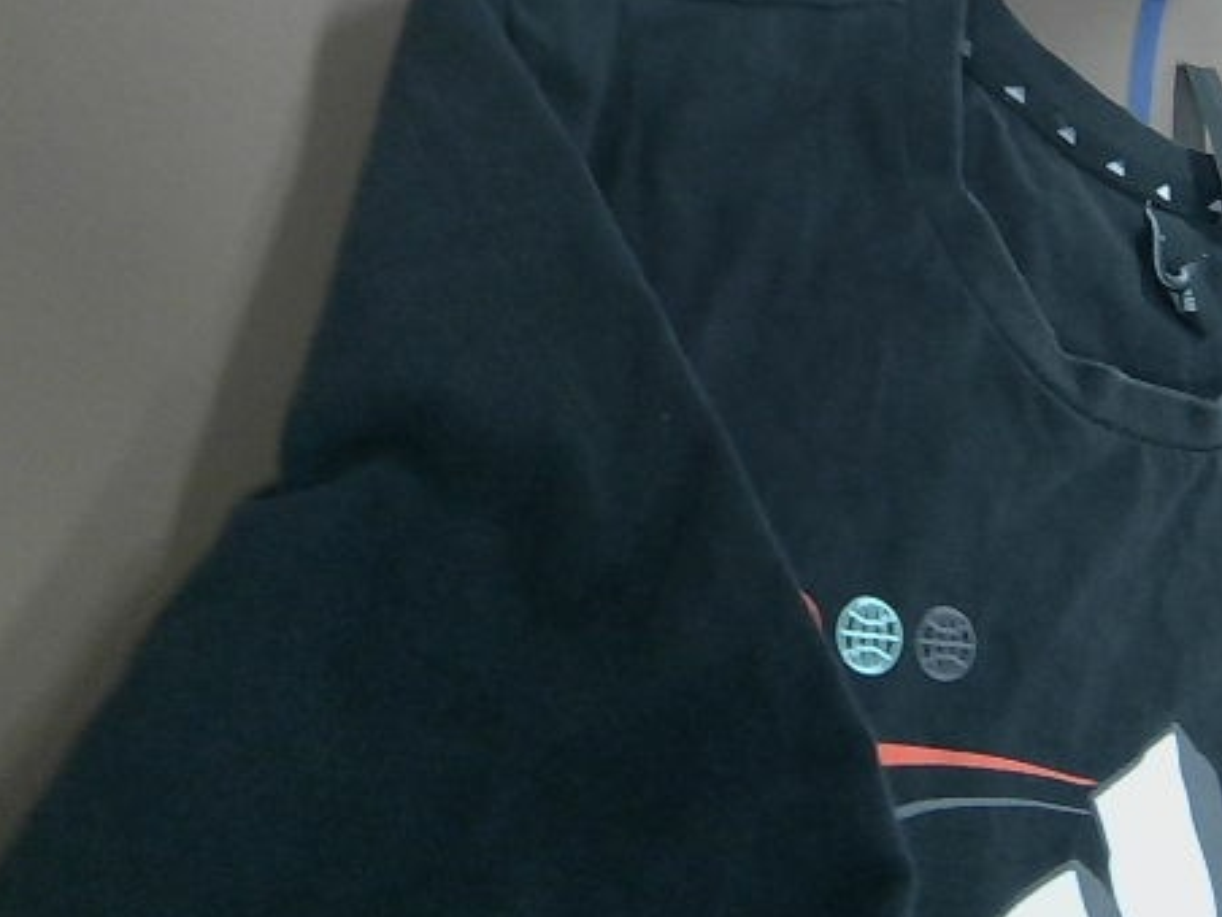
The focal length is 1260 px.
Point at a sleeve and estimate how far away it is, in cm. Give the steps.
Location: (485, 712)
Edge pixels: (267, 490), (881, 785)
Apparent size = sqrt((881 - 267)**2 + (785 - 490)**2) = 681 px
Physical size ~ 12.7 cm
Depth = focal length * physical size / apparent size = 1260 * 12.7 / 681 = 23.5 cm
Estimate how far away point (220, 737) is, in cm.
21.5
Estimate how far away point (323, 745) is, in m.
0.224
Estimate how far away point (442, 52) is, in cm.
26.1
